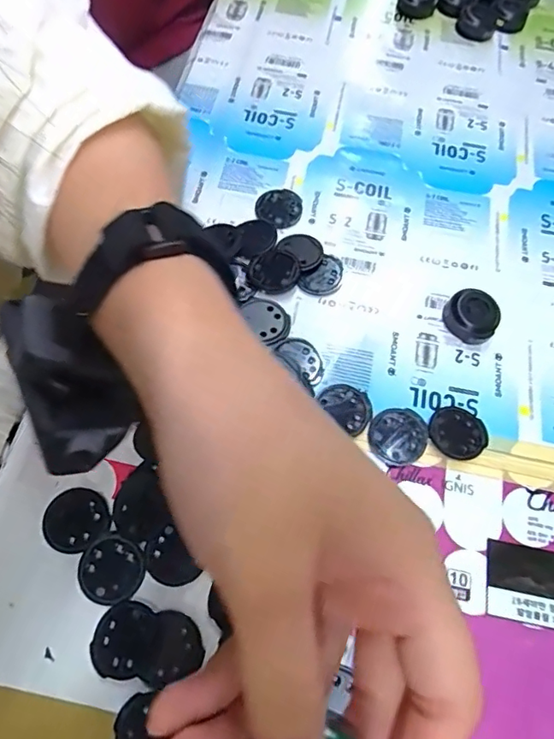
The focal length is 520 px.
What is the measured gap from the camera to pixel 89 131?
0.20 metres

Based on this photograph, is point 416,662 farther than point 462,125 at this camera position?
No

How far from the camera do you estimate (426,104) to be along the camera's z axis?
383mm

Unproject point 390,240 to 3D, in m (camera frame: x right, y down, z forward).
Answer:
(0.072, -0.081, 0.329)

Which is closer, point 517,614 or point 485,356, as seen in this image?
point 517,614

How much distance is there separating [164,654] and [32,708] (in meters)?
0.06

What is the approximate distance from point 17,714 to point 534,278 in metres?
0.35

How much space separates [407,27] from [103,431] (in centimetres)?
42.7

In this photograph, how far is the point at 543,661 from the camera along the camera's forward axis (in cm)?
22.8

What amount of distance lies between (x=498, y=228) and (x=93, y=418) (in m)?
0.28

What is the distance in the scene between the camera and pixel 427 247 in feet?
1.07

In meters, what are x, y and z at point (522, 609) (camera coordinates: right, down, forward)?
(0.112, 0.110, 0.237)

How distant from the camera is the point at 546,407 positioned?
0.28 m

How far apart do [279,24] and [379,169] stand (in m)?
0.17

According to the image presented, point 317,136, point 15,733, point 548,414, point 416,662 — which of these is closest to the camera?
point 416,662

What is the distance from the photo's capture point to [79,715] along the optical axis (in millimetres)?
215

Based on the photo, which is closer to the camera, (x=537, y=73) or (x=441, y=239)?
(x=441, y=239)

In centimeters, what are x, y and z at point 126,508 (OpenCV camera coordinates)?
(-7.2, 6.6, 24.7)

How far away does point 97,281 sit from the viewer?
0.539ft

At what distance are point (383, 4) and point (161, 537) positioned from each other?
458mm

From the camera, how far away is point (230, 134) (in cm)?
36.3

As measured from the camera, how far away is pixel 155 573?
0.777 ft

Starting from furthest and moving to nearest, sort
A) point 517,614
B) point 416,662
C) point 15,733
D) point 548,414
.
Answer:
point 548,414
point 517,614
point 15,733
point 416,662
